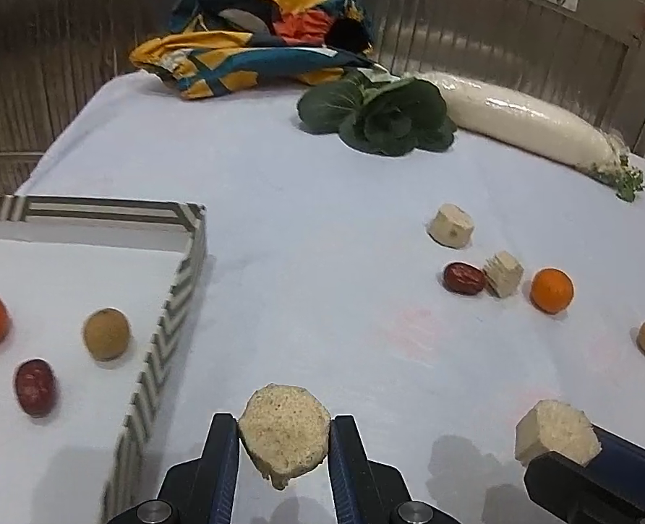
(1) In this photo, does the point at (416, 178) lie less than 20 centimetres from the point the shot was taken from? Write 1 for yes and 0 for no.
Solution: 0
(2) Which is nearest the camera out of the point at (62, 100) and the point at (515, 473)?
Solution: the point at (515, 473)
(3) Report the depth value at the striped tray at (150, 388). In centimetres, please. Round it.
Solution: 17 centimetres
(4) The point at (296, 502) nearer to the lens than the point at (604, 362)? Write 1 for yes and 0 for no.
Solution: 1
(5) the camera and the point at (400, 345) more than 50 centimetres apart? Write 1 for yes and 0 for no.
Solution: 0
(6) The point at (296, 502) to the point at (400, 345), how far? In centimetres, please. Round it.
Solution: 11 centimetres
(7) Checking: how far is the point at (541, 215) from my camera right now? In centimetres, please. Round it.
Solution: 39 centimetres
